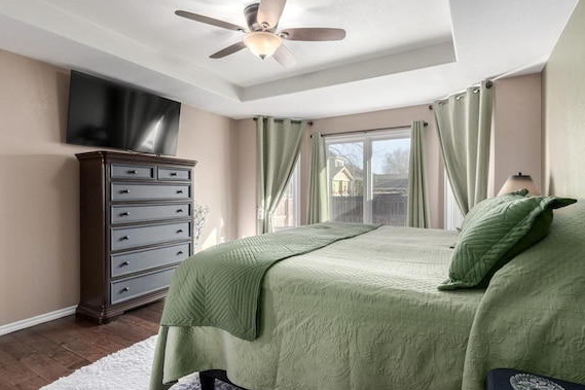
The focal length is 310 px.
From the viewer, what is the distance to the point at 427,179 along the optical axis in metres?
4.17

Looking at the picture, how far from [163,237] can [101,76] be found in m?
1.79

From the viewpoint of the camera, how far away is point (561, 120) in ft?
7.53

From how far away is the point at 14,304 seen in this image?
275 centimetres

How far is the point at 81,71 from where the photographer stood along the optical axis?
10.2ft

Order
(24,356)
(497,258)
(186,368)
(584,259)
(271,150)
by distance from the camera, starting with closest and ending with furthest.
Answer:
(584,259) < (497,258) < (186,368) < (24,356) < (271,150)

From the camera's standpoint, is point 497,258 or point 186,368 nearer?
point 497,258

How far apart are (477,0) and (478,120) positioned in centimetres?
179

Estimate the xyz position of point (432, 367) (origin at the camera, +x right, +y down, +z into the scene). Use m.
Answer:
(0.47, 0.58, 1.06)

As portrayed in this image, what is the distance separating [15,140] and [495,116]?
4.57 m

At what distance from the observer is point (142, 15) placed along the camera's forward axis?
8.26 ft

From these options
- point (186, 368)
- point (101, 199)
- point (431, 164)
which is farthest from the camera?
point (431, 164)

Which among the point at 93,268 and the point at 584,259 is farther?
the point at 93,268

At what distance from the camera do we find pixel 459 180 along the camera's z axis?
375 cm

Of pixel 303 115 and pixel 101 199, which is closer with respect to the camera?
pixel 101 199

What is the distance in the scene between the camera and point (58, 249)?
9.97 feet

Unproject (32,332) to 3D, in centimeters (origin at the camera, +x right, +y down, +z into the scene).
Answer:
(-221, 117, 269)

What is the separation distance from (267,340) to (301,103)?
3.41 metres

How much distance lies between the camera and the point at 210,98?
405cm

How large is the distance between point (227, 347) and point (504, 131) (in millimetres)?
3309

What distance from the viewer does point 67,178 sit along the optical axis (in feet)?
10.1

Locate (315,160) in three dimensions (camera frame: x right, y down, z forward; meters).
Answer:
(0.36, -0.56, 4.99)

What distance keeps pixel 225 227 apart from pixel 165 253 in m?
1.76
